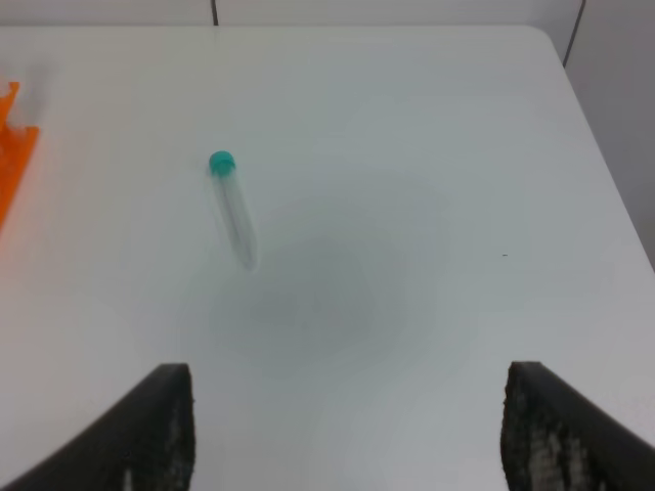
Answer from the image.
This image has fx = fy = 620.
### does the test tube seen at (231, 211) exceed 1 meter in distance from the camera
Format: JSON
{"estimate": false}

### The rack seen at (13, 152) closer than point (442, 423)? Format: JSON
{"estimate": false}

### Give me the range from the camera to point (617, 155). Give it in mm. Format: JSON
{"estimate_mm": 795}

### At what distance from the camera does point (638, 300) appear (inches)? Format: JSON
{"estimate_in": 17.7}

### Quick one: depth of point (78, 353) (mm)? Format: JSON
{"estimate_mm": 407}

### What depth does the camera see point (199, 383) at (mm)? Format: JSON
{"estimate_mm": 396}

